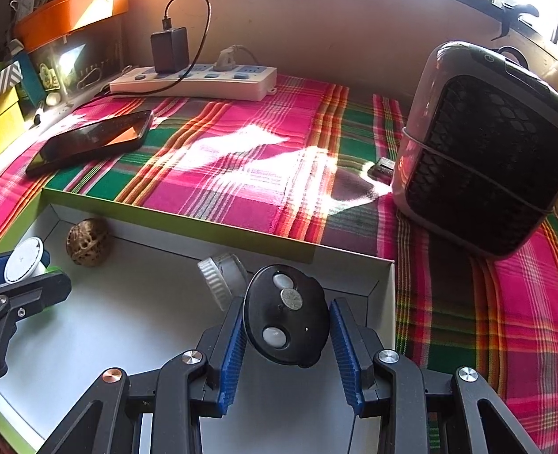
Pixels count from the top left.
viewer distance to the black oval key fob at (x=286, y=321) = 0.106 m
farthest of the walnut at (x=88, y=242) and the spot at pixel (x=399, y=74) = the spot at pixel (x=399, y=74)
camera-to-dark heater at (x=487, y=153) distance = 0.115 m
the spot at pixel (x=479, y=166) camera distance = 0.123 m
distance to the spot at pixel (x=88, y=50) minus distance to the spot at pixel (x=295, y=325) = 0.235 m
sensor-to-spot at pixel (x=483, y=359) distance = 0.115 m
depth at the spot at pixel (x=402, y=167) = 0.165 m
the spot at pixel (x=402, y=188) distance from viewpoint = 0.166 m
